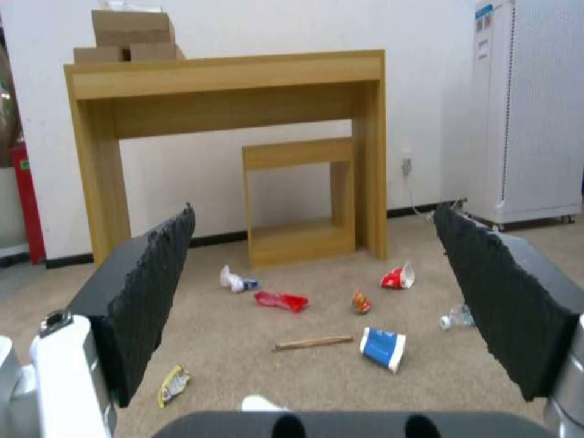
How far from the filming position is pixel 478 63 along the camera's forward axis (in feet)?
5.727

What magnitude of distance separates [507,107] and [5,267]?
10.335 feet

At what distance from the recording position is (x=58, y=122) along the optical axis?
67.26 inches

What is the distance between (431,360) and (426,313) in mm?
230

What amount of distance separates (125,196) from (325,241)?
110.6 centimetres

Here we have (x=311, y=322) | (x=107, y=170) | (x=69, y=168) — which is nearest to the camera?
(x=311, y=322)

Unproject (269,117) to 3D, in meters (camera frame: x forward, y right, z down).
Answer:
(1.662, -0.140, -0.434)

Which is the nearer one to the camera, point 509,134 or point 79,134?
point 79,134

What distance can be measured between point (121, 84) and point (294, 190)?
111.7cm

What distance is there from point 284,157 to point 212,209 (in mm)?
685

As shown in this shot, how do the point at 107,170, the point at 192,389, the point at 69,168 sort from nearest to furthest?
the point at 192,389, the point at 107,170, the point at 69,168

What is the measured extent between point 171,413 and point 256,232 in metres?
1.097

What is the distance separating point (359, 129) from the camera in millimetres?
1637

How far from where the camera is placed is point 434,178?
7.267 feet

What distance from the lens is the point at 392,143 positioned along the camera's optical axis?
212.1cm

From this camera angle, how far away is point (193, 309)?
121.9cm

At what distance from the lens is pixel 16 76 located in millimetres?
1645

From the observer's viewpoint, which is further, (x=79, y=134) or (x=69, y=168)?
(x=69, y=168)

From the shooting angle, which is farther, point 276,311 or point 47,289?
point 47,289

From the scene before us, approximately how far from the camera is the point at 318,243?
1594mm

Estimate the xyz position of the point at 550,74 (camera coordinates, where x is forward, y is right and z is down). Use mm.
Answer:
(1594, 1406, -593)

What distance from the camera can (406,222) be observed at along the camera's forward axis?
2.035m

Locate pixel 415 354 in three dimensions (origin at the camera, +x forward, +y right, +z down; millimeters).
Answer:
(876, 367, 308)
